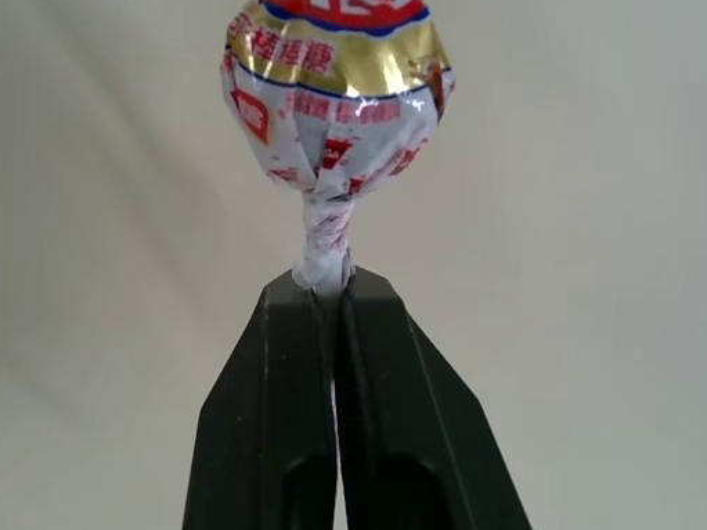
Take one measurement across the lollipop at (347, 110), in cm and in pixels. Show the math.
True span ≈ 3.1 cm
Edge pixels: (253, 149), (451, 68)
Apparent span = √((451 − 253)² + (149 − 68)²) = 214 px
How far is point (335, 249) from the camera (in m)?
0.084
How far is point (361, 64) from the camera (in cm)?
7.2
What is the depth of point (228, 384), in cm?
6.9
